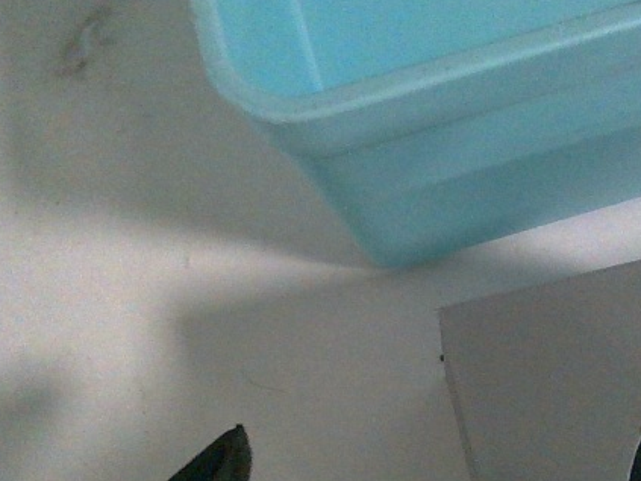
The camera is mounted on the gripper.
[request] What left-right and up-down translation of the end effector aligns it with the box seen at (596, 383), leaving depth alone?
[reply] The move is 2.0 cm to the right and 1.2 cm up.
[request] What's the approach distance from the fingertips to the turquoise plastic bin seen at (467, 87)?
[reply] Estimated 1.4 cm.
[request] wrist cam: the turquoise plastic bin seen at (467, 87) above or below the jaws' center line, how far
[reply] Looks like 5.3 cm up.
